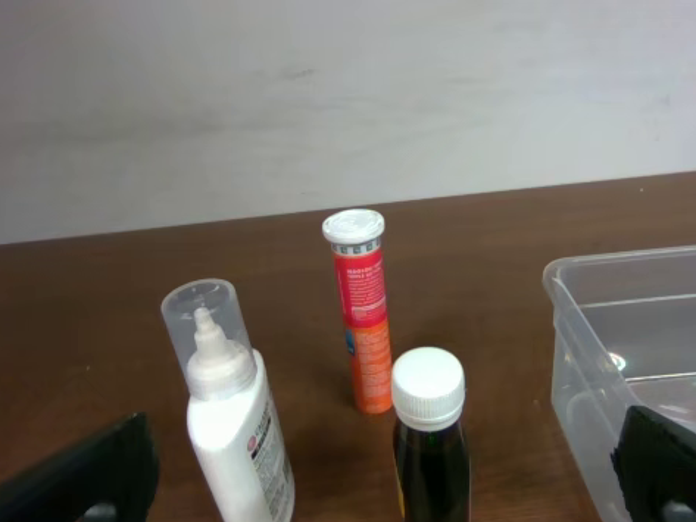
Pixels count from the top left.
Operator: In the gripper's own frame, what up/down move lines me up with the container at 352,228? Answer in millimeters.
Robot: Down: 24 mm
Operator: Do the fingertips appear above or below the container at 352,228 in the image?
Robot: Below
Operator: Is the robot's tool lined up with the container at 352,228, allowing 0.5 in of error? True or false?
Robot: False
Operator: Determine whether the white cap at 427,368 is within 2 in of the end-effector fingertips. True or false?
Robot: False
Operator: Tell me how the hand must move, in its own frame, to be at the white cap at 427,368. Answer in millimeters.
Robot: Right: 15 mm; down: 50 mm; forward: 85 mm
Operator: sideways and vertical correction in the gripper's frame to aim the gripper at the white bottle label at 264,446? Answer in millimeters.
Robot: Left: 57 mm; down: 96 mm
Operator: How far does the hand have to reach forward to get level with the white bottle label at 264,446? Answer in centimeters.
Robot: 8.7 cm
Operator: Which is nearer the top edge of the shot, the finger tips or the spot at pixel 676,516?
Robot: The finger tips
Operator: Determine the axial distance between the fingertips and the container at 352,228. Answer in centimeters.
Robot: 17.1 cm
